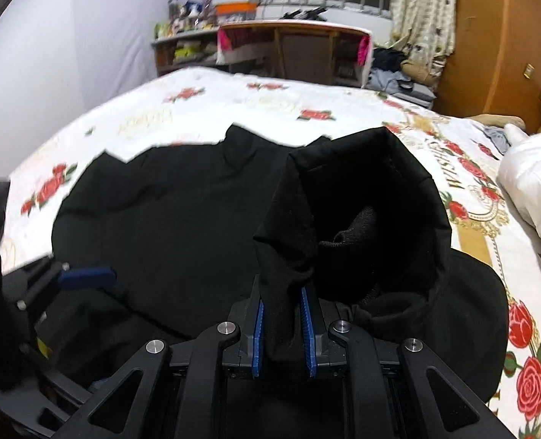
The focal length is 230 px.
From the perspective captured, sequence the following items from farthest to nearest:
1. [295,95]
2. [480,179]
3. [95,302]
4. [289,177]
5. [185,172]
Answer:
[295,95] → [480,179] → [185,172] → [95,302] → [289,177]

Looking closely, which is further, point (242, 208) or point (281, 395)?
point (242, 208)

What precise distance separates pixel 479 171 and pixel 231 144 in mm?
695

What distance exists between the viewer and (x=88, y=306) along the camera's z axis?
7.30 inches

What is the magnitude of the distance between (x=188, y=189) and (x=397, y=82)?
1437mm

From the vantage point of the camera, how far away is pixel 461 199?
37.9cm

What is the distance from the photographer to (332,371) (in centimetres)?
6.3

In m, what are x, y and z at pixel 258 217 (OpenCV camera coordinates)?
(-0.015, -0.003, 0.281)

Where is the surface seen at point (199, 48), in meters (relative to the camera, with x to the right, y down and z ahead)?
(-0.561, -1.316, 1.382)

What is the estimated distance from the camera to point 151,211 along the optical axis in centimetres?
28.1

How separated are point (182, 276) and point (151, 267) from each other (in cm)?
3.9

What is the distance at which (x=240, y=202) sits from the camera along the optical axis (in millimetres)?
295

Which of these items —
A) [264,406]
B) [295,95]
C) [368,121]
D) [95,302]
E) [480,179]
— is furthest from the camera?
[295,95]

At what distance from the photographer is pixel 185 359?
64mm

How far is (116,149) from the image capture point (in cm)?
48.1

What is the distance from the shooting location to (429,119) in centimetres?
71.6

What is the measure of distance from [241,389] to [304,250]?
0.138 m

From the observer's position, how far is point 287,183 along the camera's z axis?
0.102 metres

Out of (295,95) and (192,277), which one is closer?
(192,277)

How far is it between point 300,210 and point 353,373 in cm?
7.1

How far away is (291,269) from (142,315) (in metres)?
0.177

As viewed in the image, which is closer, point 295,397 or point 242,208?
point 295,397

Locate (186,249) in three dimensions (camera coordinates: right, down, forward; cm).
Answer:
(-9.5, 3.3, 24.9)
